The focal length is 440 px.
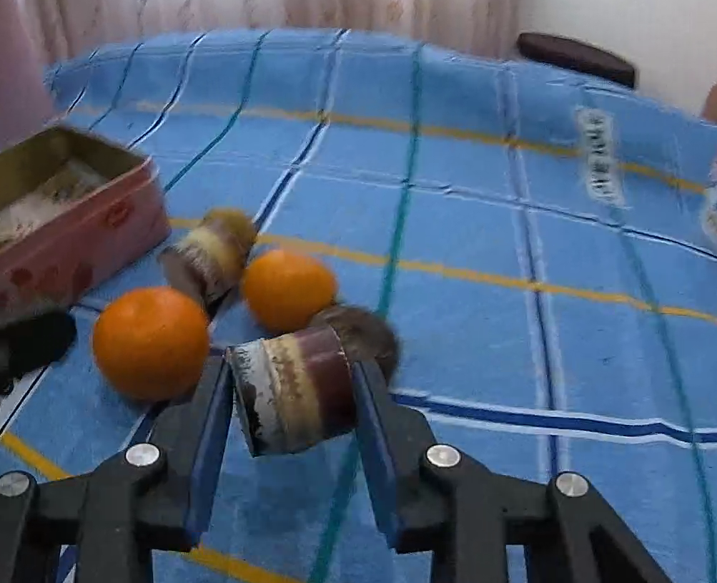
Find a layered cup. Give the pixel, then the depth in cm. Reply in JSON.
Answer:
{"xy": [209, 259], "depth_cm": 18.2}

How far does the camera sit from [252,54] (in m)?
0.366

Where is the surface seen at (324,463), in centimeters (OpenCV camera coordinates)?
(-1.0, 6.1, 14.7)

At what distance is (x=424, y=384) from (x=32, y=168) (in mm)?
315

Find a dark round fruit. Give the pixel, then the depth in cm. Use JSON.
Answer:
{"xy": [359, 331], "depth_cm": 16.0}

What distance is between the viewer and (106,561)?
48 millimetres

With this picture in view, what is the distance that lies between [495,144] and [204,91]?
0.882 feet

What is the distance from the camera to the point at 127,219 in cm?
20.4

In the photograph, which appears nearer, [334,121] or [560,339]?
[560,339]

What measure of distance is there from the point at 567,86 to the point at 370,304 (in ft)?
0.906

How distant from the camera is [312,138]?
0.323 m

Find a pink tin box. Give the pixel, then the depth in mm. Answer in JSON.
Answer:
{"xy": [83, 259], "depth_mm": 189}

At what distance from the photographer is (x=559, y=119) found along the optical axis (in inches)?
12.22

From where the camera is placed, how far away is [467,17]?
171.4 cm

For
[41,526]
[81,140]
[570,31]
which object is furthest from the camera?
[570,31]

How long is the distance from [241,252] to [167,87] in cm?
29.0

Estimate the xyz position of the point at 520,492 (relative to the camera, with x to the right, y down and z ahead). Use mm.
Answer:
(33, 40, 76)

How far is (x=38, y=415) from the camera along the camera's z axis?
142 millimetres

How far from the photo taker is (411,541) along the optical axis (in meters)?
0.070

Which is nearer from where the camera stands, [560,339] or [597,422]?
[597,422]
